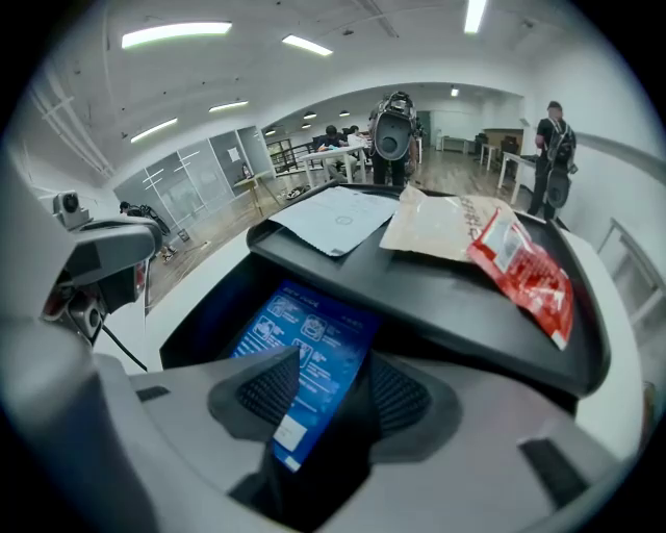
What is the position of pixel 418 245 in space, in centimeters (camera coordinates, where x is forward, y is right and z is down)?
(7.6, 4.4, -1.3)

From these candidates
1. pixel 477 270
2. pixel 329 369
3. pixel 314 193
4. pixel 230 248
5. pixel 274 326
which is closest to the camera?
pixel 477 270

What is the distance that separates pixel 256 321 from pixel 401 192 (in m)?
0.185

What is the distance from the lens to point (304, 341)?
0.354 feet

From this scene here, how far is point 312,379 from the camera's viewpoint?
9.7 centimetres

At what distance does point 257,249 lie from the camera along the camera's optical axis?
4.76 inches

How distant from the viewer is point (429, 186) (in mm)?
2287

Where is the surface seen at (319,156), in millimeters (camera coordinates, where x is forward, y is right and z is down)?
(2003, -220, -1652)

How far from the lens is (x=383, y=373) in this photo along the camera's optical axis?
3.29 inches

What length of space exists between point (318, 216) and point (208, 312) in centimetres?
12.5

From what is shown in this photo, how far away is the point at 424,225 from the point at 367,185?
0.368ft

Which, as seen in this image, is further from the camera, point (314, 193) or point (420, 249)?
point (314, 193)

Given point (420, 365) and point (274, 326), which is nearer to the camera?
point (420, 365)

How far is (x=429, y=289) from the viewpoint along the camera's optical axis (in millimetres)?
64

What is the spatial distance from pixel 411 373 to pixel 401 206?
0.347 feet

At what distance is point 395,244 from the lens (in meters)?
0.081

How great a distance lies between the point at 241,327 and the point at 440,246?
0.594 feet

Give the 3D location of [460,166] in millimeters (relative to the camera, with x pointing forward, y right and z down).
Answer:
(3065, 3341, -2761)

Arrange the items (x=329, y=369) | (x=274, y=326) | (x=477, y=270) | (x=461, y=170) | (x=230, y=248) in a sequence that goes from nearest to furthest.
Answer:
(x=477, y=270) → (x=329, y=369) → (x=274, y=326) → (x=230, y=248) → (x=461, y=170)

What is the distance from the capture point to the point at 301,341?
108mm

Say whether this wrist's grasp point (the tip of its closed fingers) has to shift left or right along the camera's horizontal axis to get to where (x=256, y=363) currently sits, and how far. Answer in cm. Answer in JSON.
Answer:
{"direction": "left", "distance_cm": 3.4}

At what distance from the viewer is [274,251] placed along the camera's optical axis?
0.366ft

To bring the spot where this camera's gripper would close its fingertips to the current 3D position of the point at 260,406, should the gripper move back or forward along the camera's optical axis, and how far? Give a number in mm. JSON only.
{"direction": "back", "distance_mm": 43}

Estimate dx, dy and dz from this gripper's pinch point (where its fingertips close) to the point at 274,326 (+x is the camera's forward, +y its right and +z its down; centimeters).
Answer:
(1.2, -4.2, -0.7)

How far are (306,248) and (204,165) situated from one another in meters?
5.469

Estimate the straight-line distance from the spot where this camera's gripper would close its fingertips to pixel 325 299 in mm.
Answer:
33

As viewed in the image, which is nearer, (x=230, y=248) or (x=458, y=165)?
(x=230, y=248)
